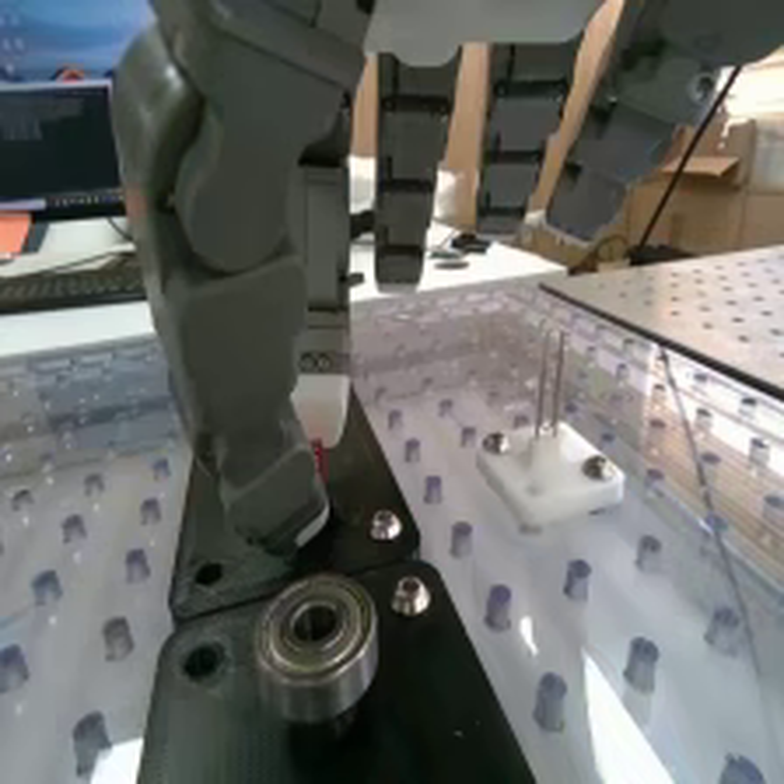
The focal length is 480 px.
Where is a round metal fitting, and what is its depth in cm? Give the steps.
Position in the image: (292, 645)
Edges: (257, 649), (376, 649)
Span in the image = 376 - 257 = 119 px
Real span: about 2.2 cm
Depth = focal length * real span / span in the image = 480 * 2.2 / 119 = 8.9 cm
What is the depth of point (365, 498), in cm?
15.1
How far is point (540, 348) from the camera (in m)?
0.277
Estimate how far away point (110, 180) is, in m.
0.863
